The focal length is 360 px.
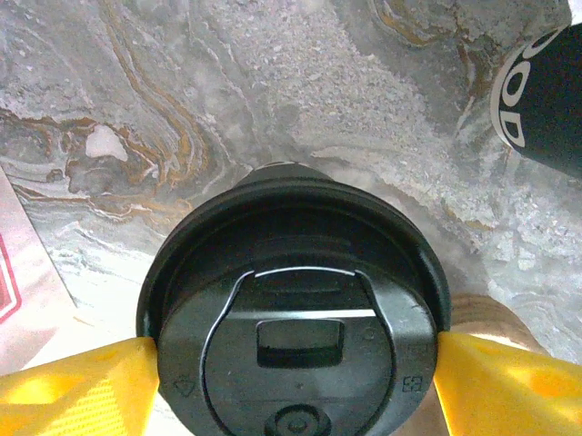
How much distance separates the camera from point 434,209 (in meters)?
0.207

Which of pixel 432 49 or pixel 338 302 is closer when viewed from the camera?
pixel 338 302

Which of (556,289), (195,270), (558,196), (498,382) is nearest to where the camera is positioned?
(498,382)

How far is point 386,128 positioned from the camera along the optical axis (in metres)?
0.190

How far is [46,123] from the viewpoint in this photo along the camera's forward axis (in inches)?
7.13

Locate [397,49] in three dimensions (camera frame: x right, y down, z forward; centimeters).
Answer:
(5.3, -8.5, 17.7)

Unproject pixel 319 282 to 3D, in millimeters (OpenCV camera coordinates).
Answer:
(6, 15, 80)

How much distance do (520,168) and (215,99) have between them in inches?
6.86

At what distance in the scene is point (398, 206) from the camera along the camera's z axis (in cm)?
20.6

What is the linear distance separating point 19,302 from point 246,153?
140mm

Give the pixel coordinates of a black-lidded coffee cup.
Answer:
(295, 272)

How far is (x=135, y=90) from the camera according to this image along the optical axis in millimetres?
178

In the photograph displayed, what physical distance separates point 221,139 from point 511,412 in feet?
0.544

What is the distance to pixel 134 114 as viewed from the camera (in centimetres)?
18.2

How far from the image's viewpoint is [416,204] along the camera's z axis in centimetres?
20.6

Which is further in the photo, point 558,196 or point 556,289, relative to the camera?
point 556,289

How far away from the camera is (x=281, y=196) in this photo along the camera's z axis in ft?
0.291

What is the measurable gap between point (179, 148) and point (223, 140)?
0.024 metres
